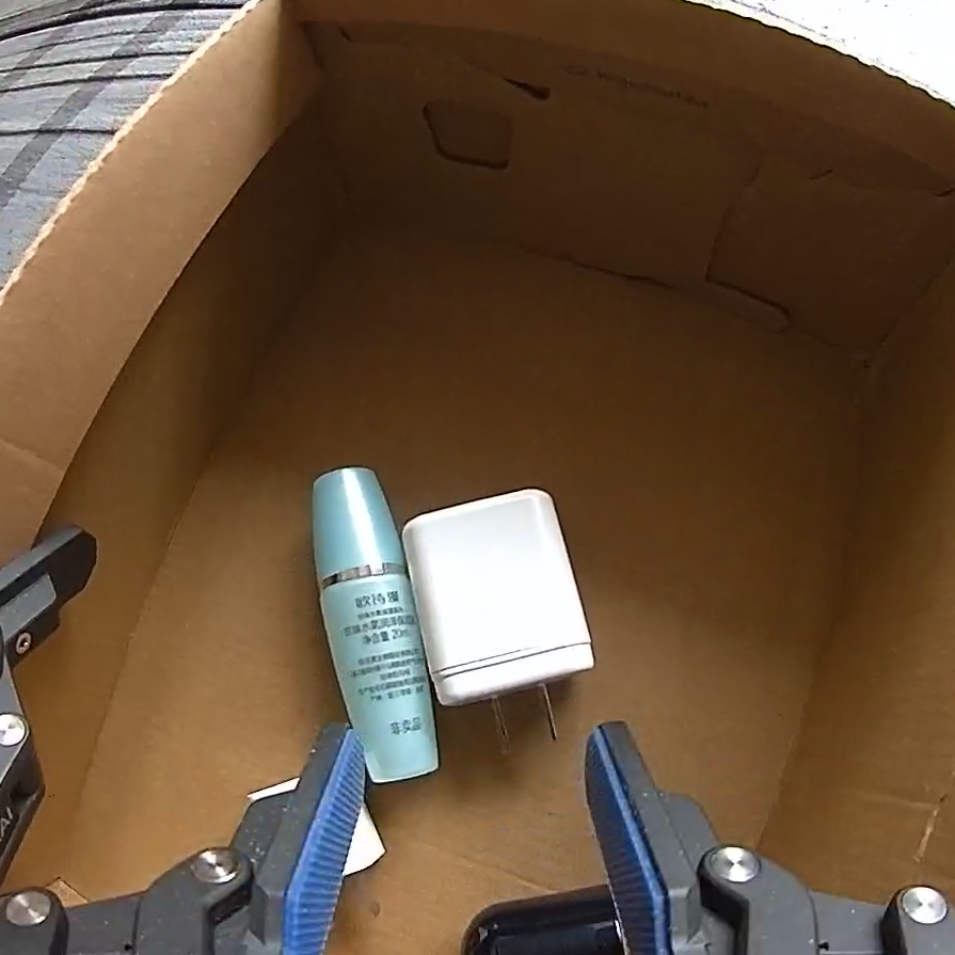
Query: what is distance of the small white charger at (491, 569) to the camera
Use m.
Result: roughly 0.169 meters
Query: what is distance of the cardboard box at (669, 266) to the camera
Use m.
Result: roughly 0.203 meters
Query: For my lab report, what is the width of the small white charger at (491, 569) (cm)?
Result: roughly 4.1 centimeters
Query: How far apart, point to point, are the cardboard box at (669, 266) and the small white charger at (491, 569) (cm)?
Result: roughly 12.6 centimeters
